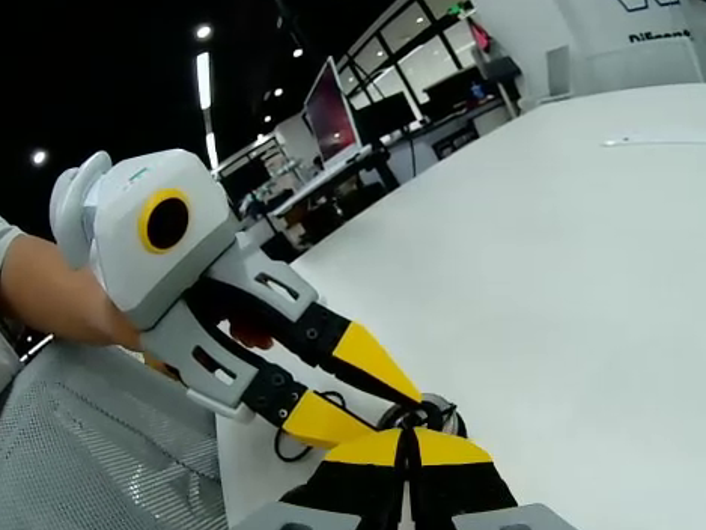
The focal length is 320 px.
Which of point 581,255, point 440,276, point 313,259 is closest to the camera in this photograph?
point 581,255

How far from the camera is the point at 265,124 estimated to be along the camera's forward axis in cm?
460.6

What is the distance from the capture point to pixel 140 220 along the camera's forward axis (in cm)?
10.8

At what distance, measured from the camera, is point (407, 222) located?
442mm

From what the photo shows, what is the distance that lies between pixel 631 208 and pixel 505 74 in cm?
232.7

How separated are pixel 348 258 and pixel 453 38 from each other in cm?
350.8

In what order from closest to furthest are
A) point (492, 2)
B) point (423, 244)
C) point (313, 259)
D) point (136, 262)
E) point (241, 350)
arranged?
point (136, 262)
point (241, 350)
point (423, 244)
point (313, 259)
point (492, 2)

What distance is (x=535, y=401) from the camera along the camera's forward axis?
12.0 centimetres

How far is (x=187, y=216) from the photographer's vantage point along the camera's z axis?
0.127m

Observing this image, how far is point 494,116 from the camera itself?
6.604 ft

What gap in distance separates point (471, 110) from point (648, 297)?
2.241 metres

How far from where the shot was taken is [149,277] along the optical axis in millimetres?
114

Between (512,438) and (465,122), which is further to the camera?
(465,122)

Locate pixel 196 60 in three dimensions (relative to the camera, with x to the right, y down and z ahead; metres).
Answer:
(-1.551, -1.861, 2.266)

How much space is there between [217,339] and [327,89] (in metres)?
0.719

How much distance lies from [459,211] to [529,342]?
0.813 feet

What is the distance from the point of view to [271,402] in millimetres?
122

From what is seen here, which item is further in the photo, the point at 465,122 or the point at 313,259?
the point at 465,122

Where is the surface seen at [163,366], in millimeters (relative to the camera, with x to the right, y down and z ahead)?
(-94, 47, 129)

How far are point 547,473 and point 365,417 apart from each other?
0.360 ft

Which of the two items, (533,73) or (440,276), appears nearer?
(440,276)

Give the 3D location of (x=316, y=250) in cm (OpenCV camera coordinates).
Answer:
(-6.7, -2.6, 58.7)

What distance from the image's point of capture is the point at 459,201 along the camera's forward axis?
40.8cm
